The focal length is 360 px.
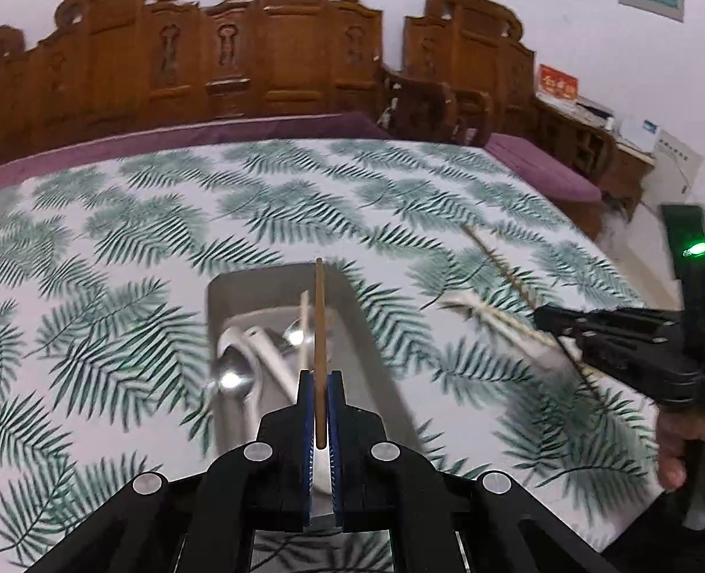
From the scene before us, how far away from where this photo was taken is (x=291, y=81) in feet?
3.852

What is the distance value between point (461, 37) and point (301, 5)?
0.696 m

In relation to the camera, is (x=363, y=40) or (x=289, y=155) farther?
(x=363, y=40)

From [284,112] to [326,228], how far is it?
982 millimetres

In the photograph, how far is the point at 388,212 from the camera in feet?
1.681

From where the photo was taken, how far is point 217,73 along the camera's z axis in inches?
42.53

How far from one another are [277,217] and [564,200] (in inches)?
41.45

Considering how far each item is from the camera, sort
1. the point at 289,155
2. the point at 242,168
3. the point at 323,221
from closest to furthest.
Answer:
the point at 323,221, the point at 242,168, the point at 289,155

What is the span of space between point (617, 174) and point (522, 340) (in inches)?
61.23

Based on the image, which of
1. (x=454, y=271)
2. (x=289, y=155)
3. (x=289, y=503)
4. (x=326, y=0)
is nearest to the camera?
(x=289, y=503)

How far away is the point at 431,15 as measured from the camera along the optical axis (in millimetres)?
1169

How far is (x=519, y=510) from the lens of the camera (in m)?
0.059

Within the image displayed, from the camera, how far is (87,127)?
3.253 feet

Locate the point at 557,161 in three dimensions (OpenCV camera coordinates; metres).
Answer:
(0.865, -0.518, 1.250)

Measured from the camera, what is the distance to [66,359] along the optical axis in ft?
0.835

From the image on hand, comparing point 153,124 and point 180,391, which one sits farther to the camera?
point 153,124

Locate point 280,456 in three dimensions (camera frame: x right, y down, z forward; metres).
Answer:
(-0.017, 0.041, 0.079)

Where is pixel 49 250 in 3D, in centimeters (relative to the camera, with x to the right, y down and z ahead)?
(-42.2, -5.4, 36.6)

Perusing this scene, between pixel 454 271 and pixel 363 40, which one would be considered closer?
pixel 454 271

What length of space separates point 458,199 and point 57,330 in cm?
60.9

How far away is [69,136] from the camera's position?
0.977 metres

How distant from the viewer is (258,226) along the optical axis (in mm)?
447

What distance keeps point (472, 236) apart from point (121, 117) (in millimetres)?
1295
